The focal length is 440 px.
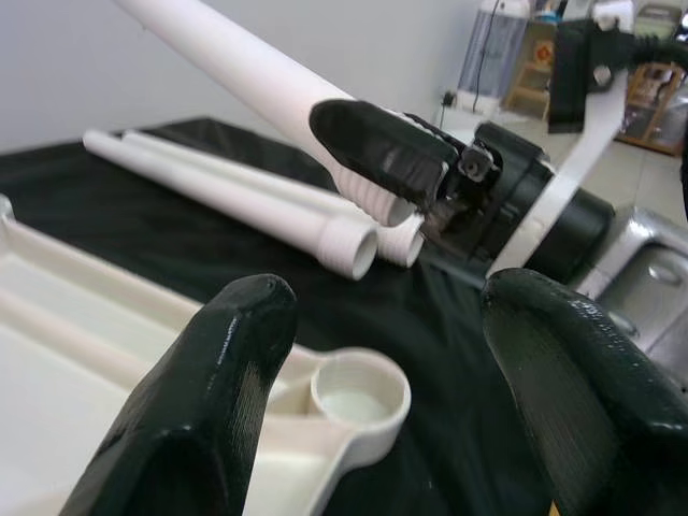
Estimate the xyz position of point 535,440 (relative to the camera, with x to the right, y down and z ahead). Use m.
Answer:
(0.032, 0.032, 0.075)

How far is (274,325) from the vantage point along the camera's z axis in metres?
0.080

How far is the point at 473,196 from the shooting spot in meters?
0.156

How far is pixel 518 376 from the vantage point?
0.084 m

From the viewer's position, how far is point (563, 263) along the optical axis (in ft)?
0.494

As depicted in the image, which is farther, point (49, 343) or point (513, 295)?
point (49, 343)

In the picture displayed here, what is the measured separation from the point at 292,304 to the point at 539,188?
0.101 m

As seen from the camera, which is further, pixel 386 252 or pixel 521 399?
pixel 386 252

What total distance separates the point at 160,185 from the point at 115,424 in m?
0.510

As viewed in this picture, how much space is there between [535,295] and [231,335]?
0.054 metres

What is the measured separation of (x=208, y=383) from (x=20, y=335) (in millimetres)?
295

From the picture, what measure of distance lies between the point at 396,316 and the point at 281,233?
0.133 metres

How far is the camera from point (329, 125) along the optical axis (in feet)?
0.540

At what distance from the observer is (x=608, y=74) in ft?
0.454

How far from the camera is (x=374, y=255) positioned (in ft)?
1.389

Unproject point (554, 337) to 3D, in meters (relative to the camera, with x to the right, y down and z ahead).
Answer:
(0.034, 0.013, 0.072)

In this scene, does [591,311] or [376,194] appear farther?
[376,194]

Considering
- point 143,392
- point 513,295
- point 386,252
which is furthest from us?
point 386,252

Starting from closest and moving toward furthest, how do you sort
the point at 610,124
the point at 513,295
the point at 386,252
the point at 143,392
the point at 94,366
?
the point at 143,392 < the point at 513,295 < the point at 610,124 < the point at 94,366 < the point at 386,252

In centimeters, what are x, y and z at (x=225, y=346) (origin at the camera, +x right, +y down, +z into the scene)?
(-1.9, 1.4, 6.6)

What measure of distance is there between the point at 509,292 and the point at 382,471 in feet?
0.664

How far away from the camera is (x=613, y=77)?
5.44 inches

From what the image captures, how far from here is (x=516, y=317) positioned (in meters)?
0.085
